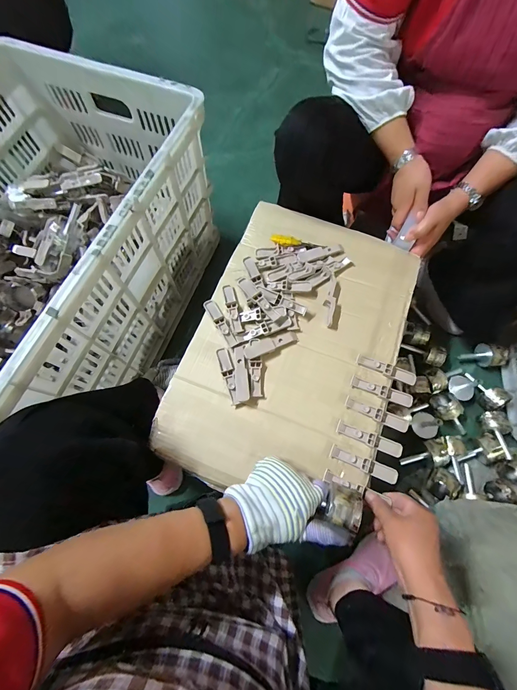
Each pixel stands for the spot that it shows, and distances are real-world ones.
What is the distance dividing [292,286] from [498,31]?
0.455 m

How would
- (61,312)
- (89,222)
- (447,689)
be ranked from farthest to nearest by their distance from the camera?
1. (89,222)
2. (61,312)
3. (447,689)

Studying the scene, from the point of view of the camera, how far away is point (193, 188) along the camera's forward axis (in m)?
0.657

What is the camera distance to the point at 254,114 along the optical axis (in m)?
1.118

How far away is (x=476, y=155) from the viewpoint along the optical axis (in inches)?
21.79

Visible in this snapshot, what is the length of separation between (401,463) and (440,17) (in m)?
0.815

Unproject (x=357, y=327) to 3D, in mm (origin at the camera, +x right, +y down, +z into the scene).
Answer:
(176, -30, 518)

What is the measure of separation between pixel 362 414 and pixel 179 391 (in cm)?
29.5

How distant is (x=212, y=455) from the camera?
44.6cm

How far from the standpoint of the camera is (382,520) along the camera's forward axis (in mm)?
383

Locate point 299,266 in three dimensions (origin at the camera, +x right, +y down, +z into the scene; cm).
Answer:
(7.6, -14.6, 54.6)

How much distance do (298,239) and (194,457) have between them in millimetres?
427

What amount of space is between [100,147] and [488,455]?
1215 mm

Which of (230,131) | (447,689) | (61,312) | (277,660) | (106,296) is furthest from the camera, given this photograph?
(230,131)

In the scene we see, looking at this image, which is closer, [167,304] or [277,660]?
[277,660]

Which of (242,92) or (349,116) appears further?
(242,92)

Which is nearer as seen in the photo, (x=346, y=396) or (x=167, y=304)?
(x=346, y=396)

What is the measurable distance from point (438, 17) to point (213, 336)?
1.949ft

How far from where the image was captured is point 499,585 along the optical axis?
50.9 centimetres

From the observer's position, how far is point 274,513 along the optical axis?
354 mm

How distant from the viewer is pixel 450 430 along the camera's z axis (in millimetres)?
700

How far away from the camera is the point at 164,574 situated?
28.0 cm

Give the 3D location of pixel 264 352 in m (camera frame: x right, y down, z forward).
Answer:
(0.011, 0.012, 0.494)
